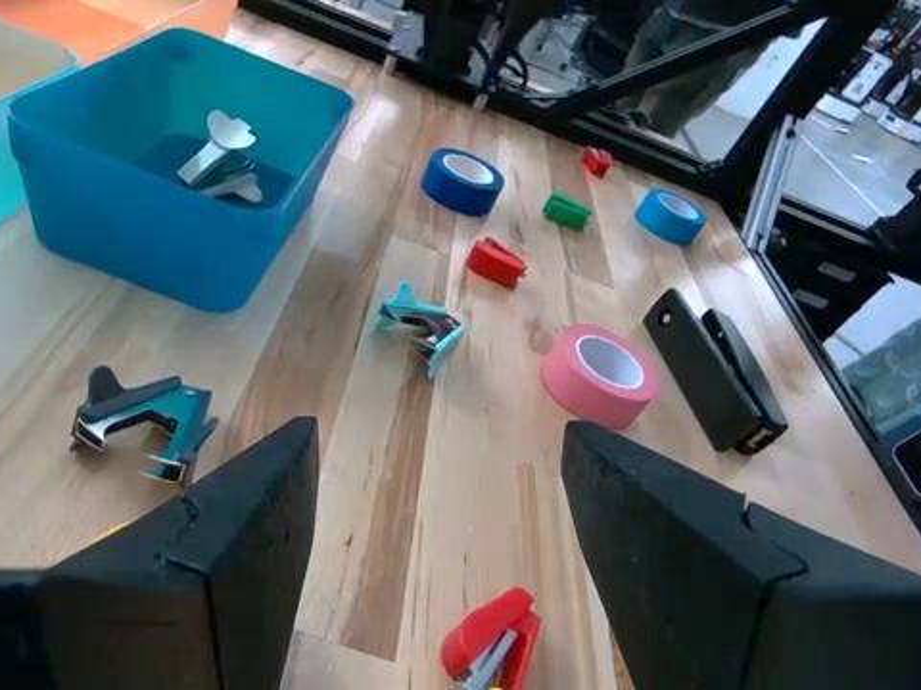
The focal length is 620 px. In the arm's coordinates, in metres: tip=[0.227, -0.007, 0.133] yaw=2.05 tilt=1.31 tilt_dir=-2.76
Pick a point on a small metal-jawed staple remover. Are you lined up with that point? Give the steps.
Small metal-jawed staple remover: at (164, 403)
Where the gripper would land if lowered straight down: below the picture
Gap right in the picture: about -0.066 m
Gap up in the picture: about 0.107 m
Picture right, in the arm's axes = (cos(yaw), sin(yaw)) = (cos(2.05), sin(2.05)) = (-0.461, 0.887)
Picture up, in the arm's axes = (-sin(yaw), cos(yaw)) = (-0.887, -0.461)
Move = gap right * picture right + gap up * picture up = -0.066 * (-0.461, 0.887) + 0.107 * (-0.887, -0.461) = (-0.064, -0.108) m
Goal = tip + move = (0.227, -0.007) + (-0.064, -0.108) = (0.163, -0.115) m
Distance to move = sqrt((-0.064)^2 + (-0.108)^2) = 0.126 m
Lined up (within 0.02 m)? 0.126 >= 0.02, so no
